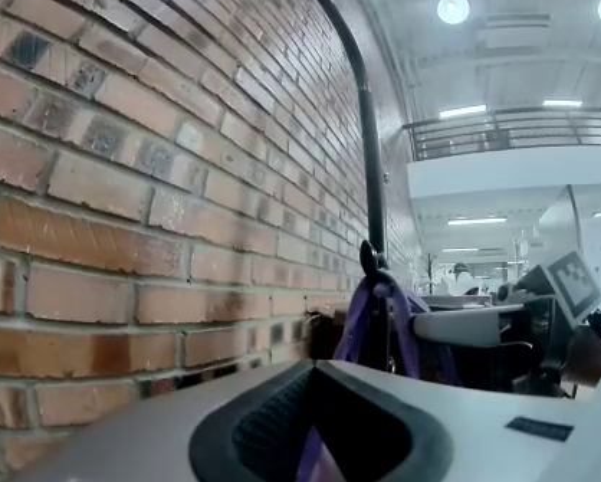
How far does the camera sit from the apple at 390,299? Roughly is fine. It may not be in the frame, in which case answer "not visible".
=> not visible
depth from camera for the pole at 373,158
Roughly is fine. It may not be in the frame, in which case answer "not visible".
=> 29 centimeters
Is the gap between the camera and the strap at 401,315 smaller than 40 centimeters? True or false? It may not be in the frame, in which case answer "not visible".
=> True
